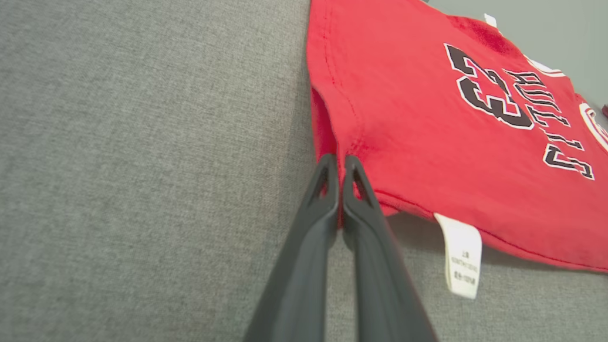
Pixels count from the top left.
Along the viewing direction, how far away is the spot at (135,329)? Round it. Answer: It's roughly 10 centimetres from the lens.
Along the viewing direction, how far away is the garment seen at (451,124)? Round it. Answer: It's roughly 20 centimetres from the lens.
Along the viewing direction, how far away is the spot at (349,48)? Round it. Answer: It's roughly 20 centimetres from the lens.
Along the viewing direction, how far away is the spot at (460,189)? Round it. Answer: It's roughly 17 centimetres from the lens.
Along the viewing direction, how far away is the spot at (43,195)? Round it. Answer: It's roughly 10 centimetres from the lens.
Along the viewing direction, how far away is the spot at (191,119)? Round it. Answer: It's roughly 13 centimetres from the lens.
